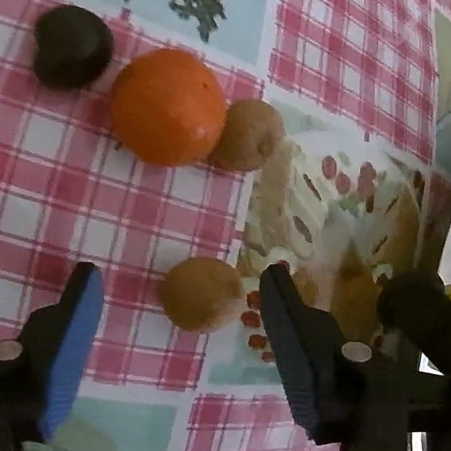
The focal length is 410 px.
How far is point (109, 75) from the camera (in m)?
0.132
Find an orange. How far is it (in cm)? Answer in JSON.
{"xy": [168, 102], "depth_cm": 10.9}
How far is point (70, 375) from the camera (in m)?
0.077
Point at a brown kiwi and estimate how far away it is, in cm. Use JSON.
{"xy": [253, 132], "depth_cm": 12.8}
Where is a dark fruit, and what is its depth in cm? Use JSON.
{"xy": [75, 41], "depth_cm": 11.2}
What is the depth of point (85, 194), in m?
0.125
